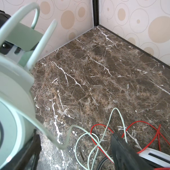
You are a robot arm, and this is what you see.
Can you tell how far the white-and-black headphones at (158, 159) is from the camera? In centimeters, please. 24.1 centimeters
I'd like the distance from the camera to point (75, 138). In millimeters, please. 365 millimeters
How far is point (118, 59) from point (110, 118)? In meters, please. 0.294 meters
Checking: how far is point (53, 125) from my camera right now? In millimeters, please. 398 millimeters
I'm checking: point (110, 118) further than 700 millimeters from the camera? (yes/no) no
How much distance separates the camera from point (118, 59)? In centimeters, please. 52.3 centimeters
